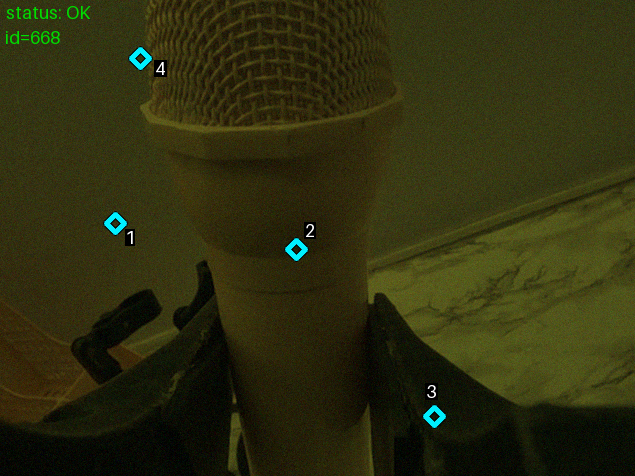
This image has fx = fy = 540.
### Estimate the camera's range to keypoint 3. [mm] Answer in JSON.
{"result_mm": 68}

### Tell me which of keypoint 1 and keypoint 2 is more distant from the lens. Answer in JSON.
{"result": "keypoint 1"}

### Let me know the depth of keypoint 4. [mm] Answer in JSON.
{"result_mm": 570}

